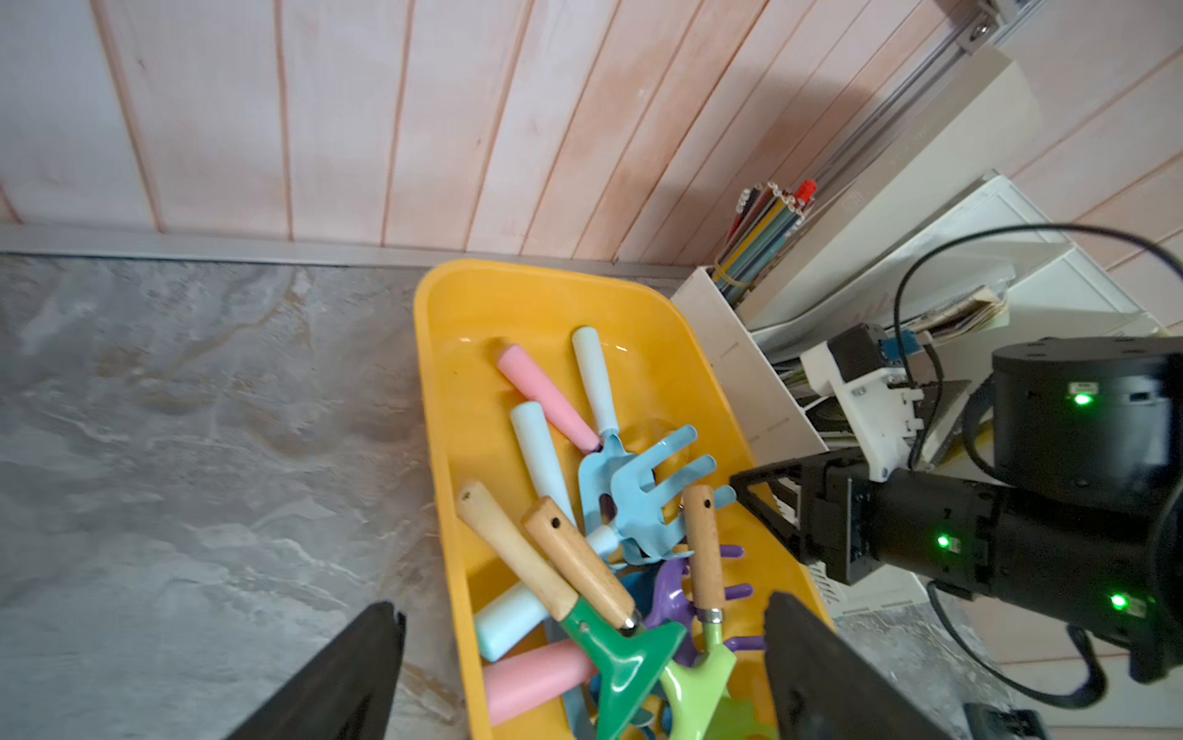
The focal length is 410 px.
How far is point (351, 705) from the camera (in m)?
0.075
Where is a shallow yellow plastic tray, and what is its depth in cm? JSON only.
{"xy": [487, 306], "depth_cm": 30.3}
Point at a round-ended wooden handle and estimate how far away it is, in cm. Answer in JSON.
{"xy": [478, 507], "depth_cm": 22.7}
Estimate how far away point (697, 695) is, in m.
0.243
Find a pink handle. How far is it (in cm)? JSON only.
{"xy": [519, 368], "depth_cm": 30.9}
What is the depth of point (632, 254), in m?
0.538
